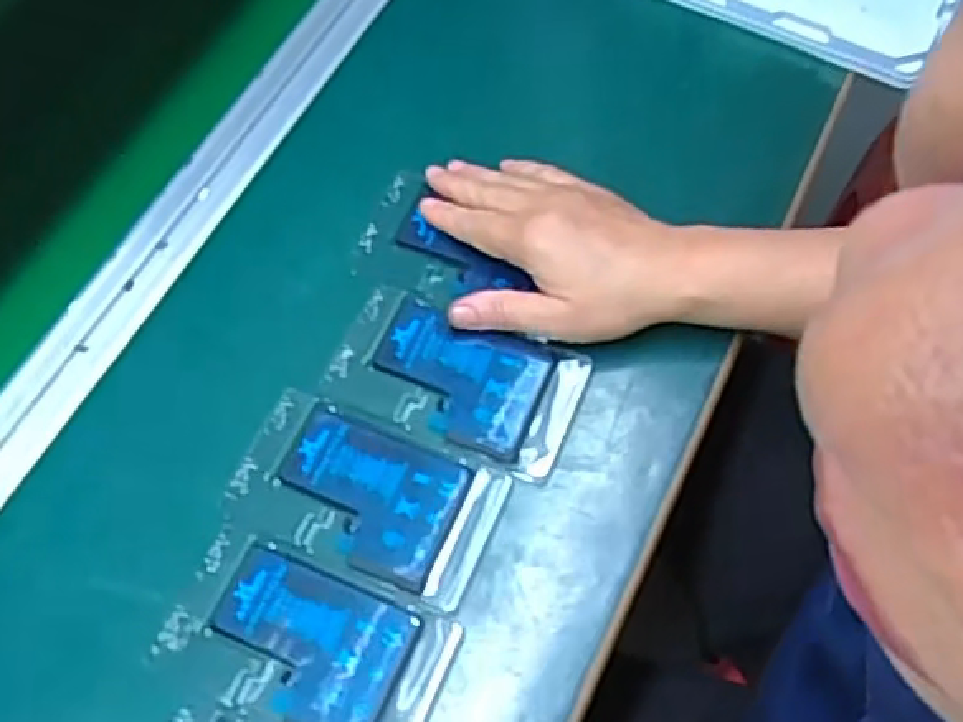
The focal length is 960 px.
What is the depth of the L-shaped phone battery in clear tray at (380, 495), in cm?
47.5
